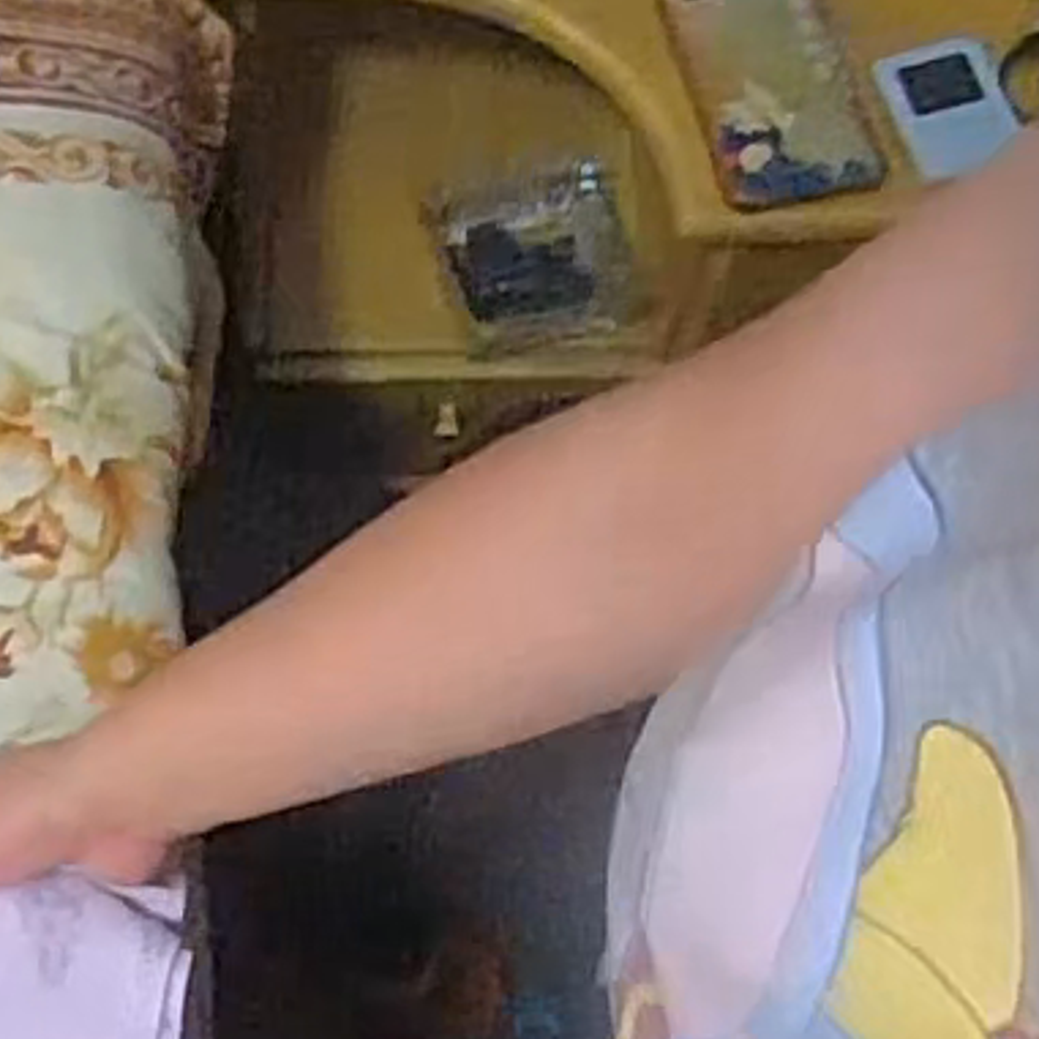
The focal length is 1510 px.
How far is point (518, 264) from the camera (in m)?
0.85
